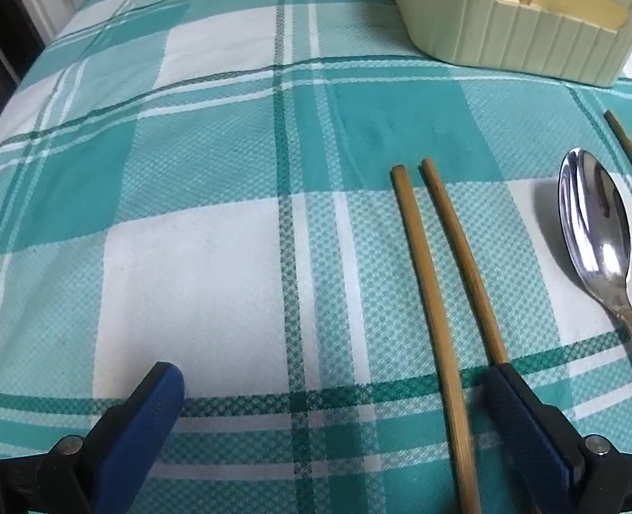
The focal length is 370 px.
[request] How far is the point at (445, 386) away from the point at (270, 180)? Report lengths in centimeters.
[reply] 10.3 cm
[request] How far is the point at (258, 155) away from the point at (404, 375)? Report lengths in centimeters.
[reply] 10.8 cm
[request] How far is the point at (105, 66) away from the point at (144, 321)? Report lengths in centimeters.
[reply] 20.7 cm
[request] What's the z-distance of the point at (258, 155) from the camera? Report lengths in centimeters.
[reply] 15.7 cm
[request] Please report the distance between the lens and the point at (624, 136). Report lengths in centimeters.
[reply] 14.7 cm
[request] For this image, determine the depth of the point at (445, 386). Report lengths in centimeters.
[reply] 10.7 cm
